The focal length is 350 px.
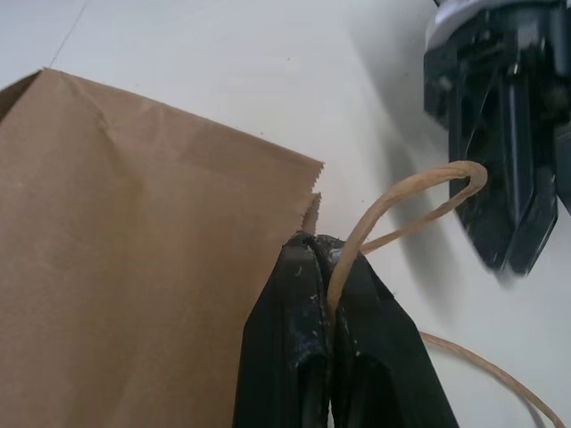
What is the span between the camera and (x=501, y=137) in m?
0.11

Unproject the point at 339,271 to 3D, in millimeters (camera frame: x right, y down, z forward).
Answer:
(10, 11, 68)

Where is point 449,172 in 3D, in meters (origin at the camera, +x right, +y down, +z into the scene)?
(0.034, -0.009, 0.072)

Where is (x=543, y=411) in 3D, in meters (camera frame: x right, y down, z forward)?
(0.104, 0.079, 0.139)

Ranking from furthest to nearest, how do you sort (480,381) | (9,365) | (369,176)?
1. (369,176)
2. (480,381)
3. (9,365)

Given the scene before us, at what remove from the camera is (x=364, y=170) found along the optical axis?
0.706 ft

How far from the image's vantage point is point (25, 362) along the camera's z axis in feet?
0.33

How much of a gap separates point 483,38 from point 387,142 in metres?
0.10

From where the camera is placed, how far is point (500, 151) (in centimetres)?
11.3

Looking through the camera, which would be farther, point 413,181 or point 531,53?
point 531,53

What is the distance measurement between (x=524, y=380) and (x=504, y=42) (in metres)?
0.13

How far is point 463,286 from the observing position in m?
0.17

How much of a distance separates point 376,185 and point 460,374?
0.11 m

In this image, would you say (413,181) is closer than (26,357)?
Yes

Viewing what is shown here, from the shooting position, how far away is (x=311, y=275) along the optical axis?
0.07m

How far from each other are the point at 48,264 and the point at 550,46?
175 mm

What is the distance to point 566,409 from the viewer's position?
139mm

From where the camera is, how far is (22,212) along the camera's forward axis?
0.12 metres

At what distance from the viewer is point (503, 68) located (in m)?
0.12

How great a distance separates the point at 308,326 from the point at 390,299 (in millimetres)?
18

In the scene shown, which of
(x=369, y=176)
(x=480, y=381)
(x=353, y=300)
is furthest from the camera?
(x=369, y=176)

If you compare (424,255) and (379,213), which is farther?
(424,255)
